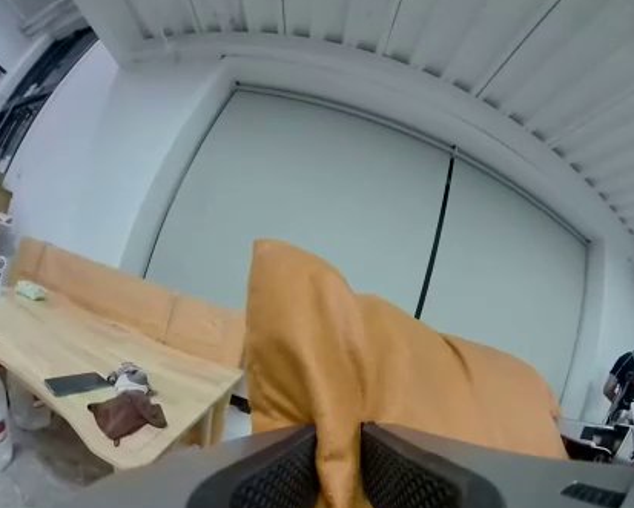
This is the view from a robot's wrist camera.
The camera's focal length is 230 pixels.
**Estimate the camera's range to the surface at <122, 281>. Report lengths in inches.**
41.7 inches

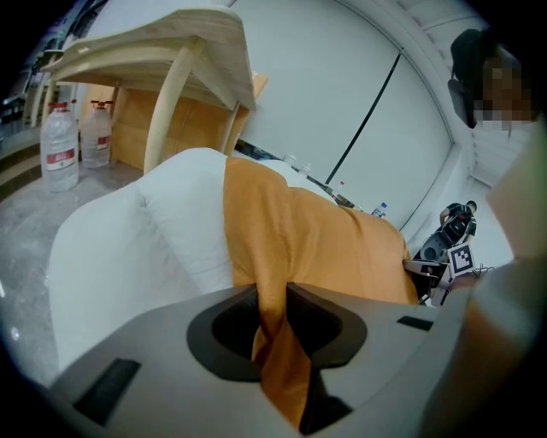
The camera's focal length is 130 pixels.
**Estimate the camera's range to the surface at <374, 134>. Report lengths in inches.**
37.1 inches

